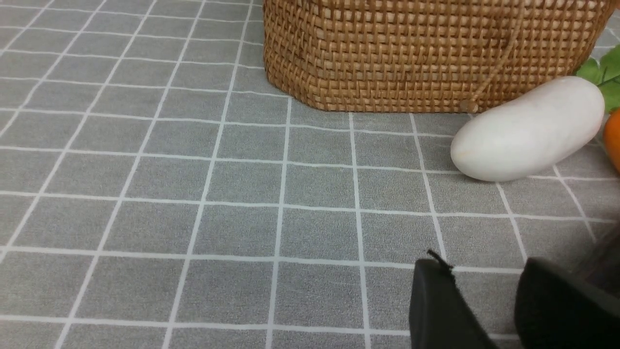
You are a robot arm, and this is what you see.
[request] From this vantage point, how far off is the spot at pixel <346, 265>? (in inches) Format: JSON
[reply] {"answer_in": 9.5}
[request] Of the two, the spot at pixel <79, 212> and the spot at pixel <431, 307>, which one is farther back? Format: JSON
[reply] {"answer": "spot at pixel <79, 212>"}
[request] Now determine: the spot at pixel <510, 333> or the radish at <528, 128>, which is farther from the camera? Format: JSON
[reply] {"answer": "radish at <528, 128>"}
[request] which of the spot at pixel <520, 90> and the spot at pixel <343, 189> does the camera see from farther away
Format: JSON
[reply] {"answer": "spot at pixel <520, 90>"}
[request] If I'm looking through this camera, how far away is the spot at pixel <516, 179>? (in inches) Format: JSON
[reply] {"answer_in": 11.7}
